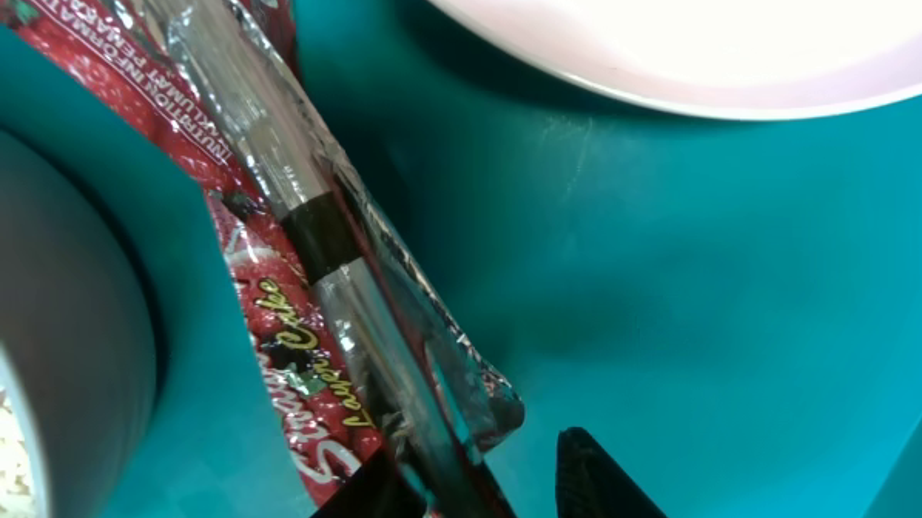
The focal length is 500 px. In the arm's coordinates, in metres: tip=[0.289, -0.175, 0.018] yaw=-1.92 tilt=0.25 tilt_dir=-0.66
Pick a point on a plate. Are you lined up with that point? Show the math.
Plate: pixel (714, 54)
Spot straight below the gripper: (490, 448)
Offset right in the picture ≈ 0.040 m
Offset up in the picture ≈ 0.073 m
Picture right, in the arm's axes = (cos(yaw), sin(yaw)) = (cos(-1.92), sin(-1.92)) = (-0.342, -0.940)
Picture up, in the arm's axes = (-sin(yaw), cos(yaw)) = (0.940, -0.342)
Move = offset right × picture right + offset up × picture up = 0.040 × (-0.342, -0.940) + 0.073 × (0.940, -0.342) = (0.055, -0.063) m
New position = tip + move = (0.289, -0.175) + (0.055, -0.063) = (0.344, -0.238) m
Length of the move = √(0.055² + (-0.063)²) = 0.084 m
Lined up (within 0.02 m)? 0.084 ≥ 0.02, so no
